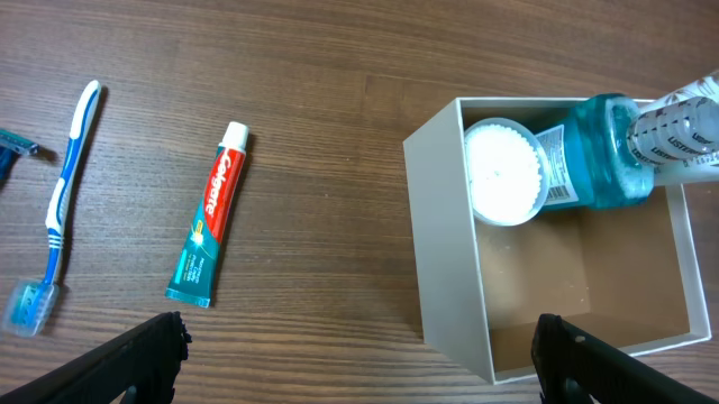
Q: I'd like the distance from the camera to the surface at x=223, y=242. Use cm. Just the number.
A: 29.2
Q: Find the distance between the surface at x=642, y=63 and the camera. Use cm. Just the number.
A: 42.2
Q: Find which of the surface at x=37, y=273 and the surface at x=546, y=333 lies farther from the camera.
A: surface at x=37, y=273
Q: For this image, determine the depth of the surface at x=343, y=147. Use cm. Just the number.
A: 32.5
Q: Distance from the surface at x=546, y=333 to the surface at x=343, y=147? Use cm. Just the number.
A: 25.7
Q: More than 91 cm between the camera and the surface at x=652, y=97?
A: no
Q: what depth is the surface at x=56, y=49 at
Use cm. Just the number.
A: 28.1
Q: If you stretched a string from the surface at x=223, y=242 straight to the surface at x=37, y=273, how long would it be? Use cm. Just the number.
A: 12.8
